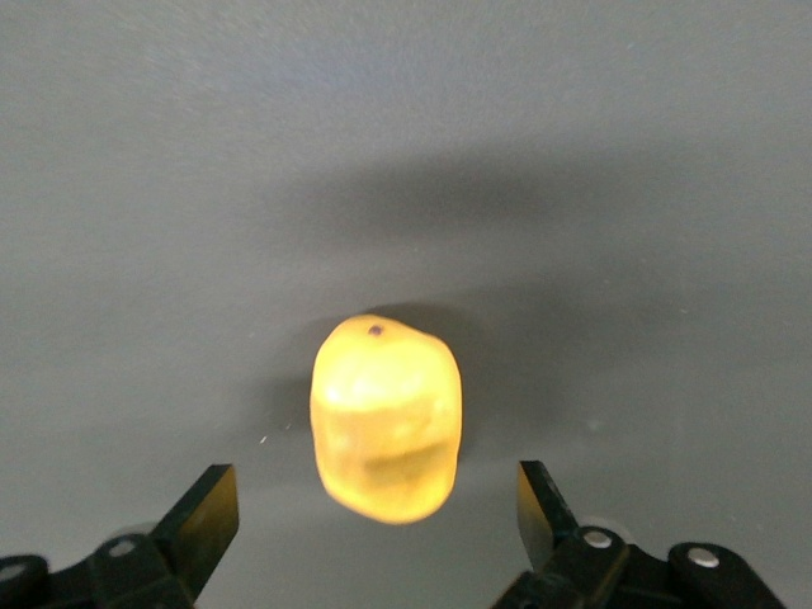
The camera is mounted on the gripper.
teleop here, will the potato at (x=383, y=420) fit between the pads at 10 cm open? Answer yes or no.
Yes
What's the camera's distance to the potato at (x=383, y=420)?
18 cm
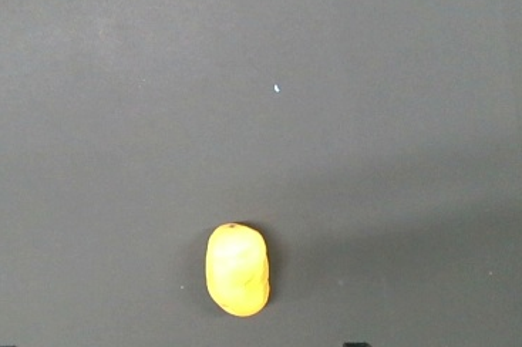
What's the camera's distance to the potato at (x=238, y=269)?
51 cm
